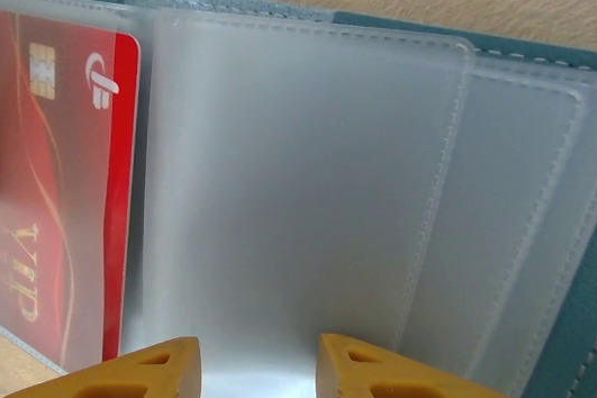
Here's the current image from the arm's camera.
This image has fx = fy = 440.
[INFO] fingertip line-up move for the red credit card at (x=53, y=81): left 5 cm, up 5 cm
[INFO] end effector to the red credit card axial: 3 cm
